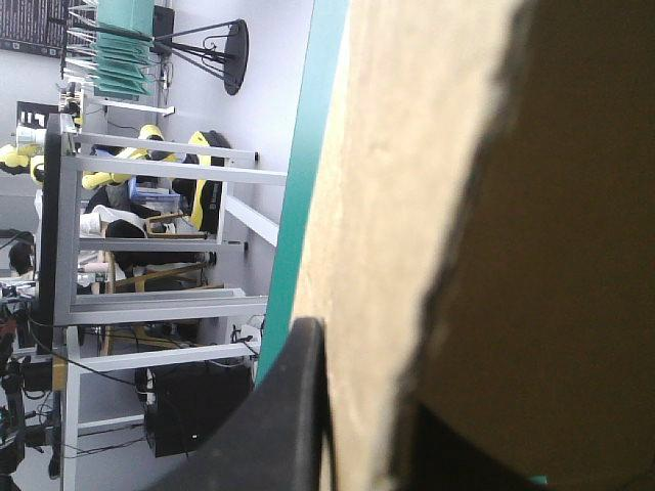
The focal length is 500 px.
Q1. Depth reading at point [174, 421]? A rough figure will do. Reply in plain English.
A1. Estimated at 8 ft.

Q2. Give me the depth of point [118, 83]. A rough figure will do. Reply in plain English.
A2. Somewhere near 12 ft.

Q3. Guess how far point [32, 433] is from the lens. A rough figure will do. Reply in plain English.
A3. The camera is 7 ft from point [32, 433].

